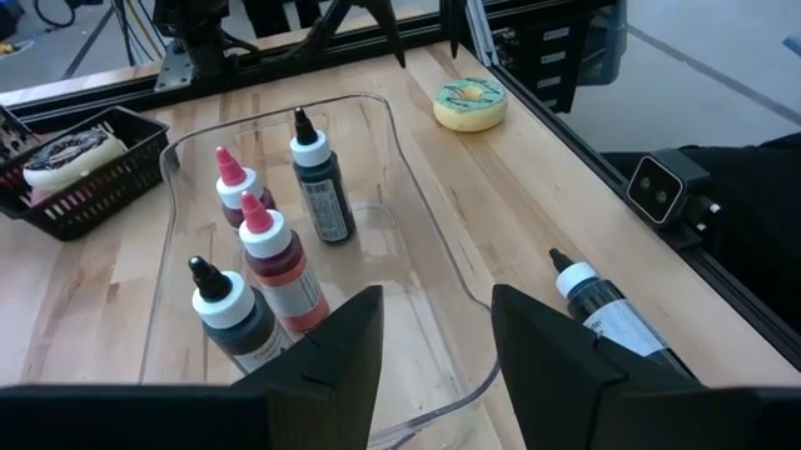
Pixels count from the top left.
> Which border of the image, right or left, is nearer to the white cap at column 223, row 313? Format: JSON
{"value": "left"}
> If the aim is to nudge the white cap at column 223, row 313 so it ends up further from the dark bottle at column 598, row 306, should the gripper contact the white cap at column 223, row 313 on its right or left side from the camera's perspective? Format: JSON
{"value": "right"}
> Would the camera flash's light be stronger by the time it reached the donut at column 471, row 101 than at the dark bottle at column 598, row 306? Format: JSON
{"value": "no"}
> If the arm slides the donut to the left in the image, does that move it toward or away from the dark bottle at column 598, row 306? Format: JSON
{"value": "away from"}
> If a lamp at the camera lit two equally pale objects, which would get less light, the donut or the dark bottle at column 598, row 306? Format: JSON
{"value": "the donut"}
